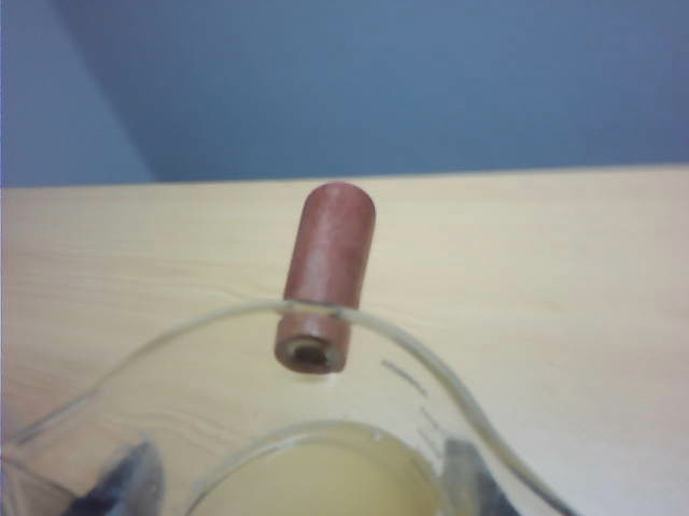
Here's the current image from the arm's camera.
Comparing the brown stub near <323, 276> and the point at <444, 180>, the more distant object is the point at <444, 180>.
The 3D distance between the point at <46, 129> and the point at <540, 416> comes to 2.18 m.
Measured from the camera, the point at <417, 56> is 1.47 m away.
In the real scene, the brown stub near <323, 276> and the point at <654, 333> are separated by 0.30 m, point to point.
